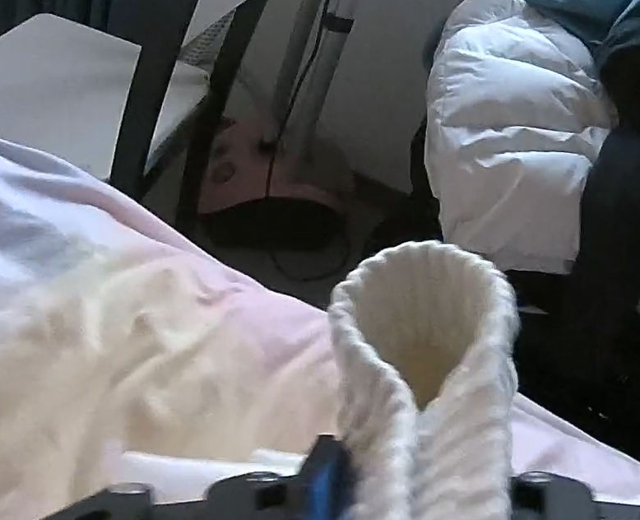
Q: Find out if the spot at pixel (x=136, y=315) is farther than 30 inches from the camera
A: No
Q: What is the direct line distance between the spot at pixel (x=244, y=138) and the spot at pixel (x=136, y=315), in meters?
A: 1.021
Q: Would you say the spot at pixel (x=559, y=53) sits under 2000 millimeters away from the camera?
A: Yes
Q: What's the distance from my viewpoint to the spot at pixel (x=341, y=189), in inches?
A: 55.3
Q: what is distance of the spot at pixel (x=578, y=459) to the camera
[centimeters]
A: 31.3
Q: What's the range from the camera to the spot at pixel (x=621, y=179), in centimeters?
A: 75.9
